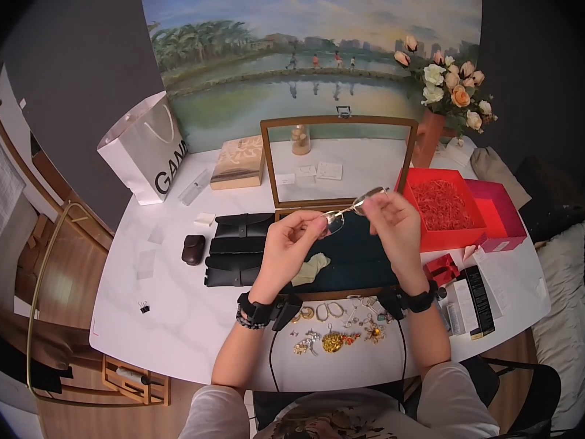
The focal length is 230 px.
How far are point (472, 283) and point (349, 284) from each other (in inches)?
13.07

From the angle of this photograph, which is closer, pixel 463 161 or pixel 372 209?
pixel 372 209

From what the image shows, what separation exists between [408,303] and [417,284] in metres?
0.05

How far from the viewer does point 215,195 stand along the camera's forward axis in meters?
0.71

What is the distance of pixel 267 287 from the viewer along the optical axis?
1.028 feet

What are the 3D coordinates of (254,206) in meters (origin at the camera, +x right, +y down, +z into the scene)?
(-0.111, -0.038, 0.662)

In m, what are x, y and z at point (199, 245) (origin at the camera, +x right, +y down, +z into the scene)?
(-0.250, 0.067, 0.568)

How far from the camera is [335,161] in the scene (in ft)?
2.46

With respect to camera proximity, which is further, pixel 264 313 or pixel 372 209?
pixel 264 313

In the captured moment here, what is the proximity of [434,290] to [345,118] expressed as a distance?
37.1 cm

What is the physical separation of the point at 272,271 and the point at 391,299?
19.4cm

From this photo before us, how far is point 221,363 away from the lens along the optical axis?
0.32 m

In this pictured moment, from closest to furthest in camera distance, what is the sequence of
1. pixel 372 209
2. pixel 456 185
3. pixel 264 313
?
pixel 372 209 < pixel 264 313 < pixel 456 185

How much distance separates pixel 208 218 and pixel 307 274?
14.06 inches

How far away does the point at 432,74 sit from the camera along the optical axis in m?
0.41

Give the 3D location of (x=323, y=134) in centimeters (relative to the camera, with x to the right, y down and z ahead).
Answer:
(12.1, -33.4, 83.4)

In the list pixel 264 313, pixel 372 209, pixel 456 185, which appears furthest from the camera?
pixel 456 185

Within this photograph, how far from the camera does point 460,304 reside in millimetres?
392

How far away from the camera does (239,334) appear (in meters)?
0.32

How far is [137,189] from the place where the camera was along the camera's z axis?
695 millimetres

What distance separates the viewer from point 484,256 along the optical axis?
0.44 metres

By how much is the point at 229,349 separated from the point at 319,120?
1.537 feet
